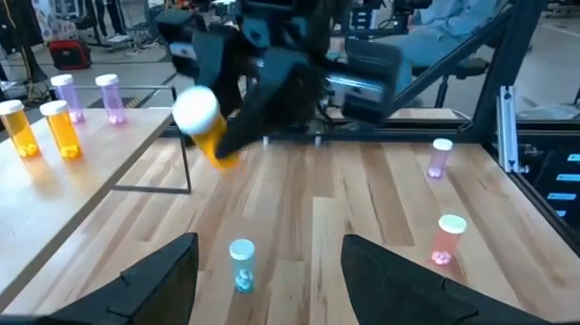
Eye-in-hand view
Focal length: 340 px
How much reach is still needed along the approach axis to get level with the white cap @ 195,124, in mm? 112 millimeters
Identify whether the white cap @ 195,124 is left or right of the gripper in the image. left
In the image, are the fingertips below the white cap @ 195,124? yes
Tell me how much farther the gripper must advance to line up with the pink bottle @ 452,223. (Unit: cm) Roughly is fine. 25 centimeters
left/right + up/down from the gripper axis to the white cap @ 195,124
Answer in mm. 41 millimeters left; 23 millimeters up
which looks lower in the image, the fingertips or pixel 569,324 pixel 569,324
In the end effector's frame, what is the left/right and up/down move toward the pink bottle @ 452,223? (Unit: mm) 222 millimeters right; 109 millimeters down
